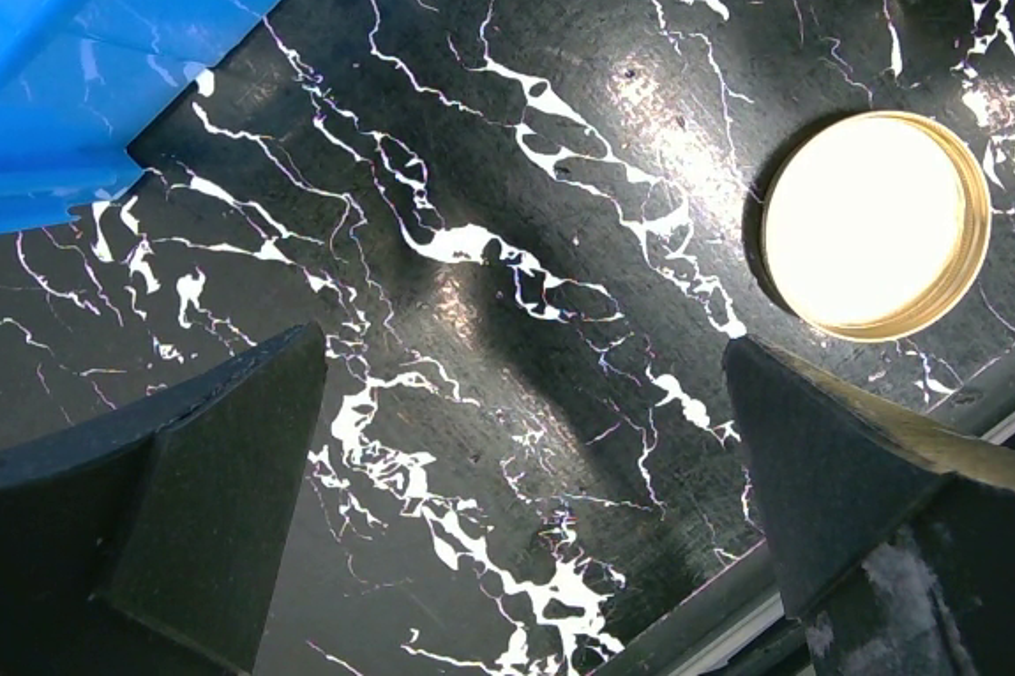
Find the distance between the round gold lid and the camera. 26.2 cm
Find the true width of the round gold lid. 8.6 cm
